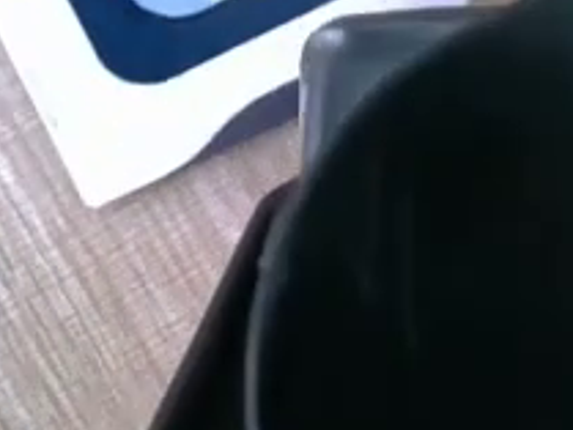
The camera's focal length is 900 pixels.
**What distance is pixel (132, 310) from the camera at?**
24.1 cm.

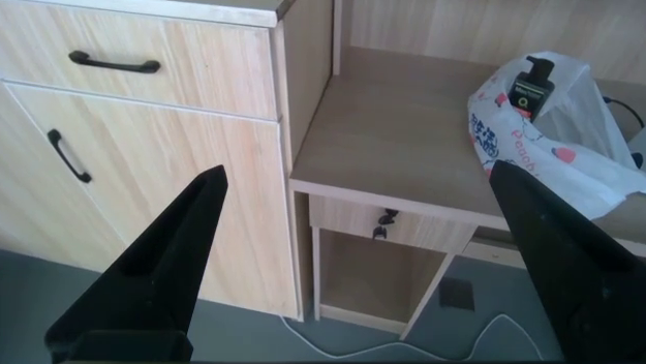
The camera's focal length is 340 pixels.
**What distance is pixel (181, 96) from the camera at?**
45.9 cm.

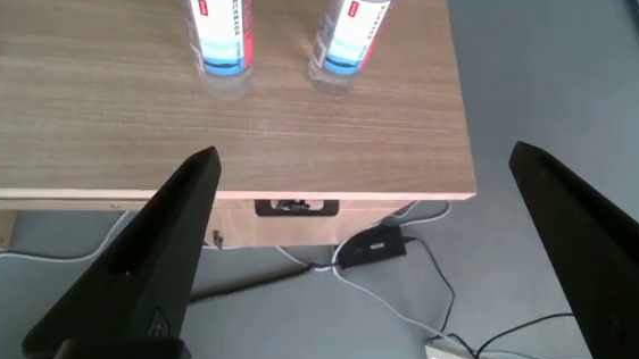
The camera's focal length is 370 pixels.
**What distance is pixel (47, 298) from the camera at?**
85.4 cm.

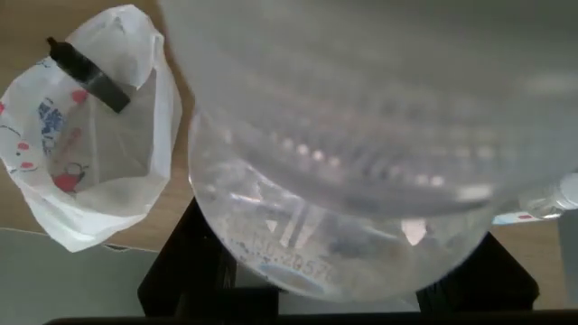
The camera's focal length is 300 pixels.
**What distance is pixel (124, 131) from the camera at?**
46.8 cm.

